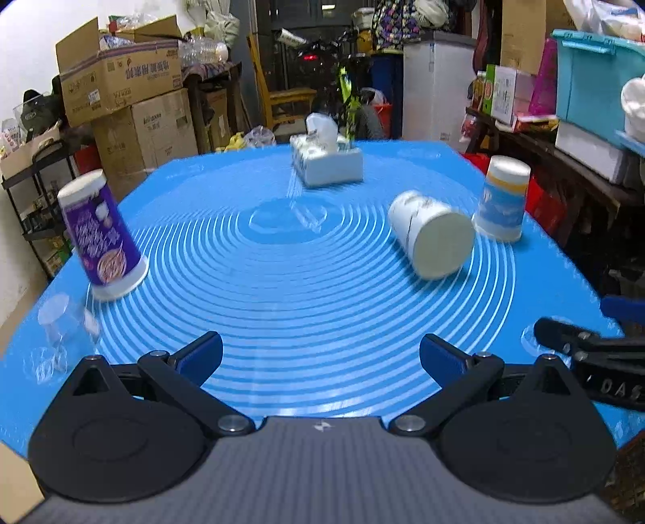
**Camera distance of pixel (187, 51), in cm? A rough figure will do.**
101 centimetres

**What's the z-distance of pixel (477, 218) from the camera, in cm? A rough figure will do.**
33 centimetres

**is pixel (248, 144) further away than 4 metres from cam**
no

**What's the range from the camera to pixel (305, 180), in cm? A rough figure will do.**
44 centimetres

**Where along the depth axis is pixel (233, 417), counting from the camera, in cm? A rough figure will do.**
6 centimetres

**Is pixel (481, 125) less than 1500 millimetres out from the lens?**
yes

